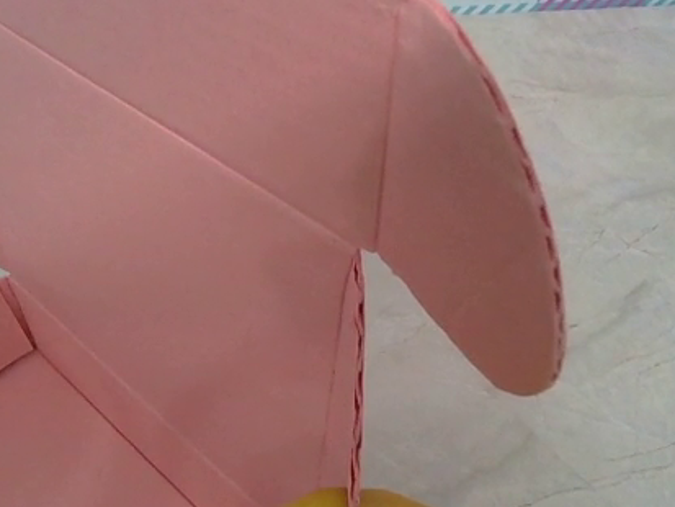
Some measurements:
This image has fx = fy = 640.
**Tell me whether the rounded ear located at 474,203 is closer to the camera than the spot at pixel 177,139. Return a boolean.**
True

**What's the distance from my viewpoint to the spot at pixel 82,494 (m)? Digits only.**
0.207

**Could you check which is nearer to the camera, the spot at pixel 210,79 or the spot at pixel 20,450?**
spot at pixel 210,79

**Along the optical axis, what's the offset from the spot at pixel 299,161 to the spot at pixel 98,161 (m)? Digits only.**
0.040

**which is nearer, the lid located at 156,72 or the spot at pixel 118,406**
lid located at 156,72

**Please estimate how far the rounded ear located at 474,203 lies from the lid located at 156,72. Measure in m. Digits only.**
0.056

